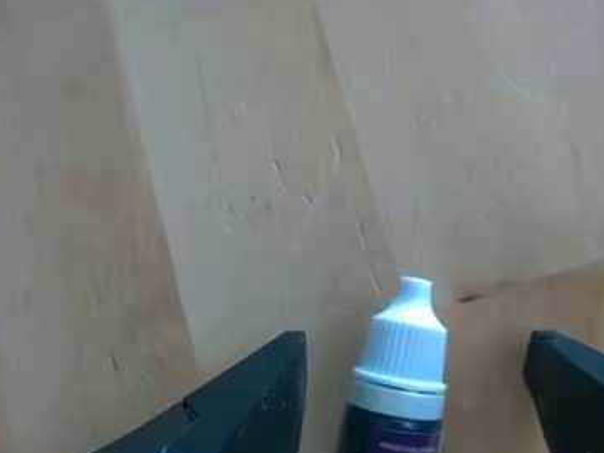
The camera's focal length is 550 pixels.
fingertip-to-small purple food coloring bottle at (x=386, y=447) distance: 2.3 centimetres.
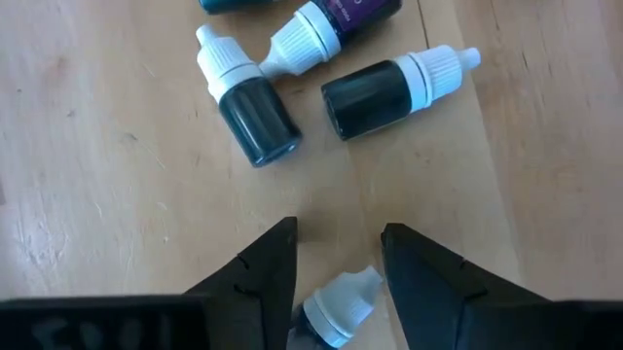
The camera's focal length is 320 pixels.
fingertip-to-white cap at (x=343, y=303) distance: 2.3 centimetres.
